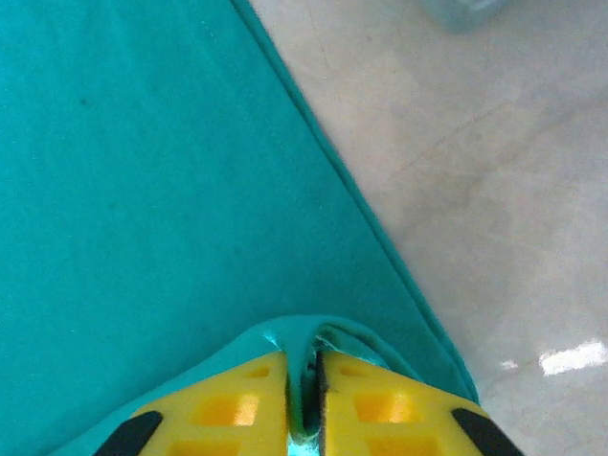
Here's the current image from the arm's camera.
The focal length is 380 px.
Prompt: I need to know: is the t-shirt located at (x=141, y=189) over 4 inches from the camera? Answer yes or no.
Response: yes

Prompt: I need to know which is nearer the camera, the surface at (x=289, y=394) or the surface at (x=168, y=302).
Response: the surface at (x=289, y=394)

Prompt: is the surface at (x=389, y=216) closer than 7.8 inches to the camera
Answer yes or no.
Response: yes

Prompt: From where this photo was taken, how far away is the surface at (x=423, y=19), in inches?
Response: approximately 4.3 inches

Prompt: For this photo, is the surface at (x=574, y=292) or the surface at (x=156, y=277) closer to the camera?
Response: the surface at (x=574, y=292)

Prompt: What's the camera depth reading for the surface at (x=81, y=339), in inches?
Response: approximately 7.4 inches

